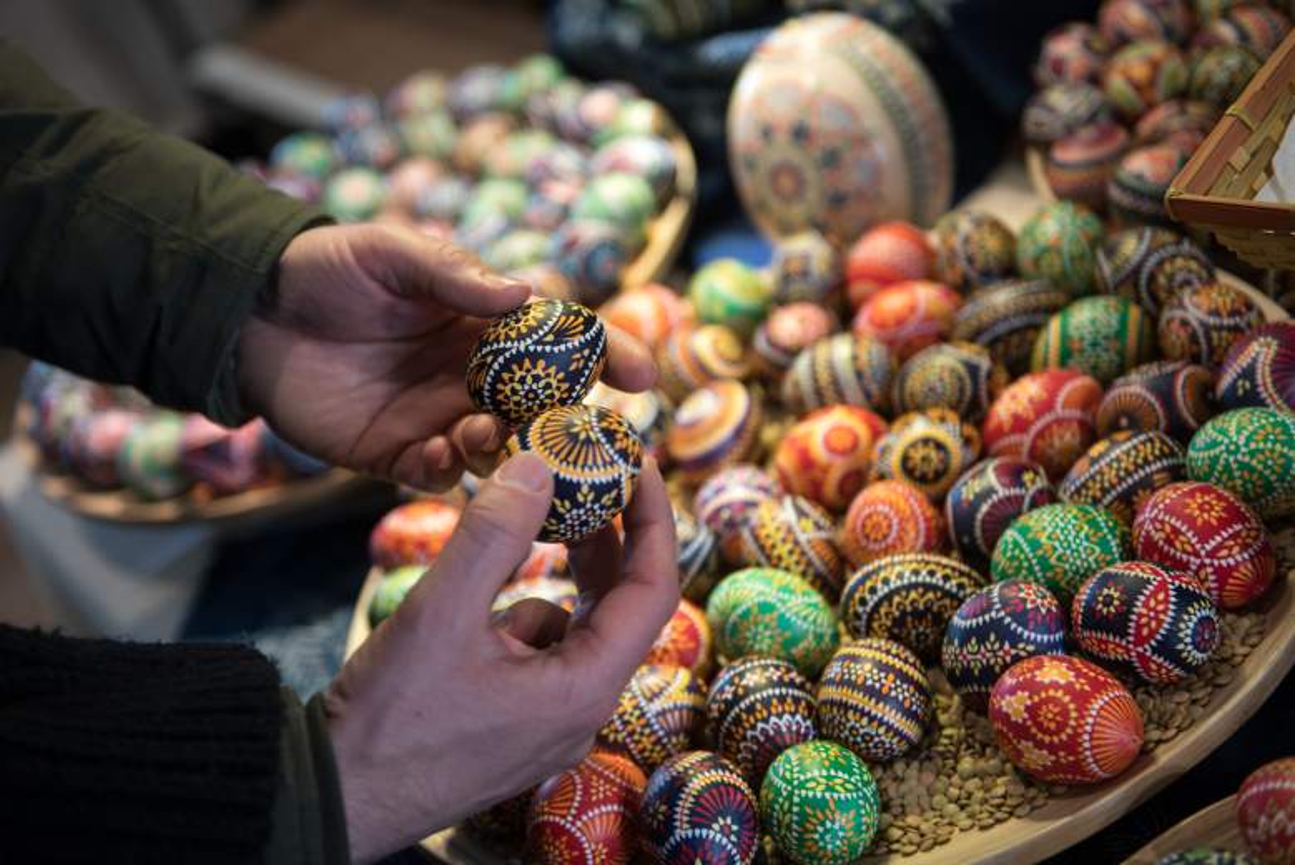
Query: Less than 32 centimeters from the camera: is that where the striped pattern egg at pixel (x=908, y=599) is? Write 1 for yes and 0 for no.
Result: 0
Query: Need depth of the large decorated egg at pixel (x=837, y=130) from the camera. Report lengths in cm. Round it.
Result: The depth is 91 centimeters.
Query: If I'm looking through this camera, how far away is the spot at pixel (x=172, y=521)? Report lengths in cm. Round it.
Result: I'd say 96 centimeters.
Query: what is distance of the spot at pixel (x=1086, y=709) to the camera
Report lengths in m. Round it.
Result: Around 0.61 meters.
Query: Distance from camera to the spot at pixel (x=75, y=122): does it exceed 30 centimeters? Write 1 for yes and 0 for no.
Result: 1
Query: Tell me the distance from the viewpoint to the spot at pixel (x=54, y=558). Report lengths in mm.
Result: About 1032 millimeters.
